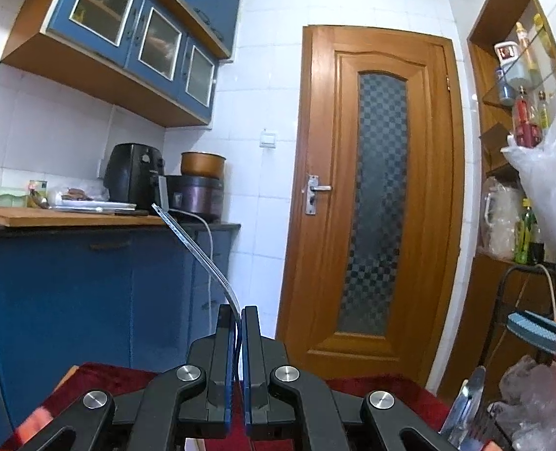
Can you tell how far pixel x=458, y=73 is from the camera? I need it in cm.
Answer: Approx. 126.7 cm
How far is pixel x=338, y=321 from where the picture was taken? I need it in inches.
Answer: Approx. 54.5 in
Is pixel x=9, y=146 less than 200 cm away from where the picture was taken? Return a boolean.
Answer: True
